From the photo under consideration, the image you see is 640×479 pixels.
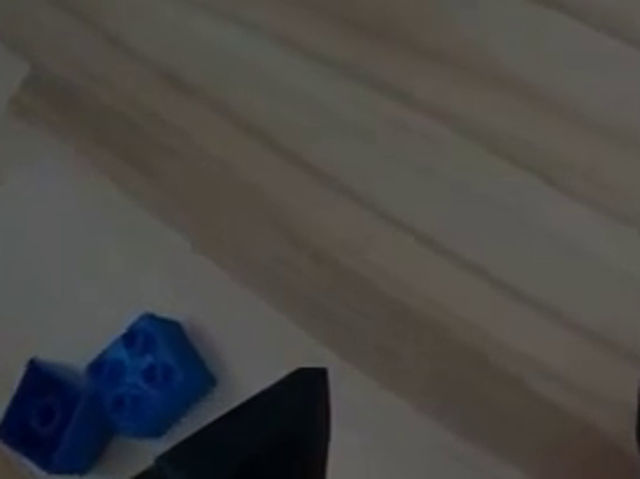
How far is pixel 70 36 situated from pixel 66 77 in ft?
0.071

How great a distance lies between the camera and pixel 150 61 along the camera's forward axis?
34.4cm

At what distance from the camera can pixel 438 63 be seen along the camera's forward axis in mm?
280

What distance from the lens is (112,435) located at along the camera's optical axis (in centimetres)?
29.3

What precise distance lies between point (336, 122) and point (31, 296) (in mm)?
150

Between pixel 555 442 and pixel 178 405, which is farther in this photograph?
pixel 178 405

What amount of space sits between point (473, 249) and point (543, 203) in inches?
1.10

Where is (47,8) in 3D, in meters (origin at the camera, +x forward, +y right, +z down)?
(0.384, -0.128, -0.110)

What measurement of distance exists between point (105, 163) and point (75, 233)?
1.27 inches

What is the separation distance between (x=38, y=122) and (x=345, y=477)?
0.220m

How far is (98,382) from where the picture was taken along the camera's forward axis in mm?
279

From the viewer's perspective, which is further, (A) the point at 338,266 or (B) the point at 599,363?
(A) the point at 338,266

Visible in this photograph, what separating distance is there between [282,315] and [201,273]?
0.041 metres

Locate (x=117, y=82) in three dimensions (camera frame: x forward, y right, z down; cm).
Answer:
(34.9, -8.7, -6.9)

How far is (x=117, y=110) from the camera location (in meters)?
0.344

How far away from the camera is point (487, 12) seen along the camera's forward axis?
0.908 feet

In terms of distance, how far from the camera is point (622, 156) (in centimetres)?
23.9

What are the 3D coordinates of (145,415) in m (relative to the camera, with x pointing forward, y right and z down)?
(0.270, -0.060, 0.061)

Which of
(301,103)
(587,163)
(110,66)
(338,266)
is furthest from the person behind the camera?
(110,66)

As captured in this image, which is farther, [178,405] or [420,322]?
[178,405]

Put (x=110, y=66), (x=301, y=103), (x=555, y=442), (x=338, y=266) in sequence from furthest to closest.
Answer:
1. (x=110, y=66)
2. (x=301, y=103)
3. (x=338, y=266)
4. (x=555, y=442)

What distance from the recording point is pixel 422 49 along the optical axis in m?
0.285

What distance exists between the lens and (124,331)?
30.7cm
